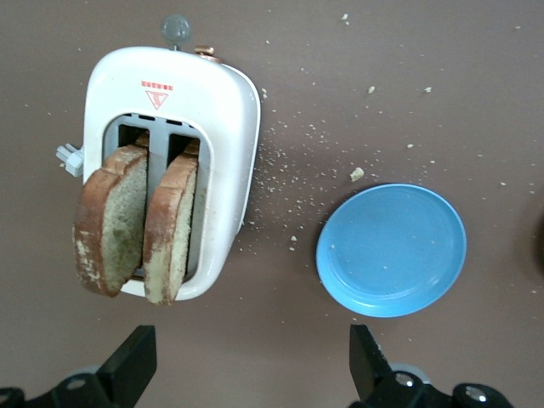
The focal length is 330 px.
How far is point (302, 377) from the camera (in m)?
0.544
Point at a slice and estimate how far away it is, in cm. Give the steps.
Pixel: (108, 227)
Opposite edges: (103, 293), (114, 151)
Apparent size = sqrt((114 - 103)^2 + (293 - 151)^2) = 142 px
Real size: about 10.5 cm
Depth = focal length * real size / apparent size = 330 * 10.5 / 142 = 24.4 cm
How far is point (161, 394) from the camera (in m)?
0.567
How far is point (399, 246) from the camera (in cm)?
45.7
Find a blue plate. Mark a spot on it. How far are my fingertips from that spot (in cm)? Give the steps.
Where the fingertips would meet: pixel (254, 332), depth: about 16.4 cm
Blue plate: pixel (392, 246), depth: about 45.7 cm
Ahead = object depth - fingertip depth = 45.7 - 16.4 = 29.3 cm
Right of the fingertips: about 17.3 cm
Down from the fingertips: about -0.9 cm
Straight-line distance = sqrt(ahead^2 + right^2 + down^2) = sqrt(29.3^2 + 17.3^2 + (-0.9)^2) = 34.0 cm
